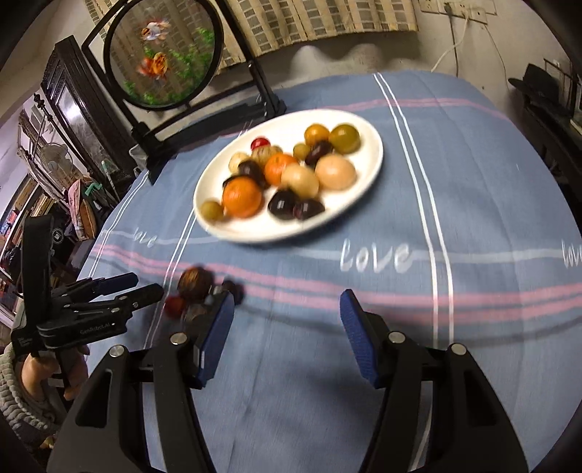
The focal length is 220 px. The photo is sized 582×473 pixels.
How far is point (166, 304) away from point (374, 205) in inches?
9.67

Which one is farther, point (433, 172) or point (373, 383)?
point (433, 172)

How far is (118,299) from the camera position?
145mm

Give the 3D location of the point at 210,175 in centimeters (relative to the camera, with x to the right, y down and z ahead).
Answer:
(-12.0, -9.7, 32.3)

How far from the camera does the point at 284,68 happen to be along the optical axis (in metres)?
0.816

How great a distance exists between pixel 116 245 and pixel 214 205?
302mm

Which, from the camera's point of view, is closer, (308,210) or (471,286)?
(471,286)

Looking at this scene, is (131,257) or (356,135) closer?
(356,135)

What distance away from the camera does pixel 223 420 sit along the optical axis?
0.465ft

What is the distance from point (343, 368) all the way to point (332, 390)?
0.019 meters

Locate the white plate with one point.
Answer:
(367, 170)

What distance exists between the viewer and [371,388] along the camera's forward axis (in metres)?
0.126

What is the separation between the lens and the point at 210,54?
0.956 ft

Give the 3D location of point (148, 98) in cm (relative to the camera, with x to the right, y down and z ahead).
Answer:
(-31.6, -31.5, 35.9)

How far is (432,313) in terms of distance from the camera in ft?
0.450

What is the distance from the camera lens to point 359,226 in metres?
0.207

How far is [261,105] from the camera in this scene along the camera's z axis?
38.2 centimetres

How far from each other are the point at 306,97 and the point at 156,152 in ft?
1.329
